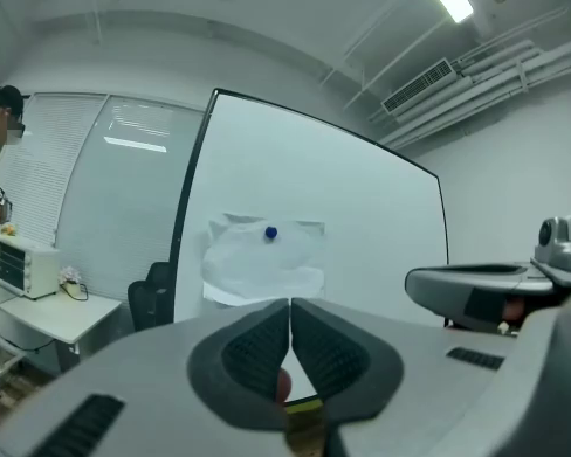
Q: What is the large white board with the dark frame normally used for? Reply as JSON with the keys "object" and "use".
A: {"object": "whiteboard", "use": "writing and drawing on with erasable markers"}
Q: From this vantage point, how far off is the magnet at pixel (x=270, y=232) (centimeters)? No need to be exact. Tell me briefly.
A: About 41 cm from the camera.
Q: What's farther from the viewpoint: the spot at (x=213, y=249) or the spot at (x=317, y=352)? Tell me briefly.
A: Probably the spot at (x=213, y=249).
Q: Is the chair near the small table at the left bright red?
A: No, that chair is black.
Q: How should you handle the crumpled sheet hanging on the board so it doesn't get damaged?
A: Grip it gently and avoid tearing it.
